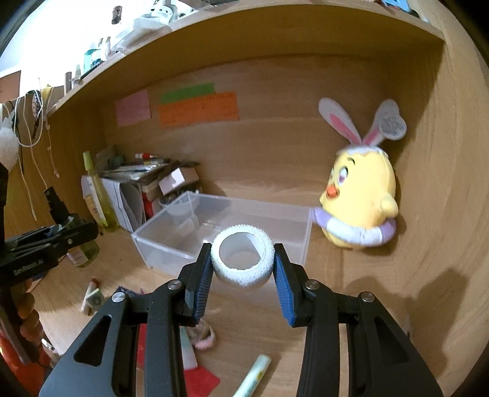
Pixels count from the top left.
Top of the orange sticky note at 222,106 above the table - 26cm.
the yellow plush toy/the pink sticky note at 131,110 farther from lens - The pink sticky note.
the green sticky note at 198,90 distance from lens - 36cm.
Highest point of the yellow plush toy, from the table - 24cm.
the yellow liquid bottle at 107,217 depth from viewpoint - 39cm.
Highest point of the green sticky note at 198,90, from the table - 30cm.
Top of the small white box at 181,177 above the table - 11cm.
